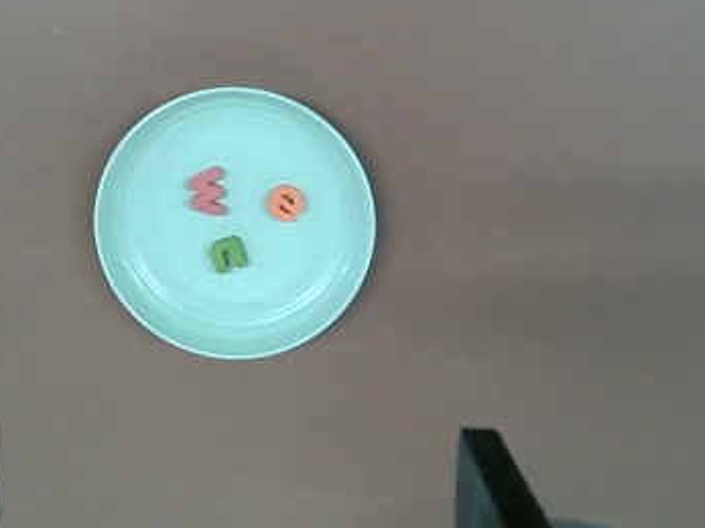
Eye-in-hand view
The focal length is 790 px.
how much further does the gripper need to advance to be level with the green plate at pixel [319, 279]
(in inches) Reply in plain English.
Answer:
Looking down the gripper's axis, the fingertips are behind the green plate at pixel [319, 279] by 16.2 inches.
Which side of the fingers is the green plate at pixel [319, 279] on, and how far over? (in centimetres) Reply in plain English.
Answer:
Laterally, the green plate at pixel [319, 279] lies away from the gripper tips by 4.0 centimetres right.
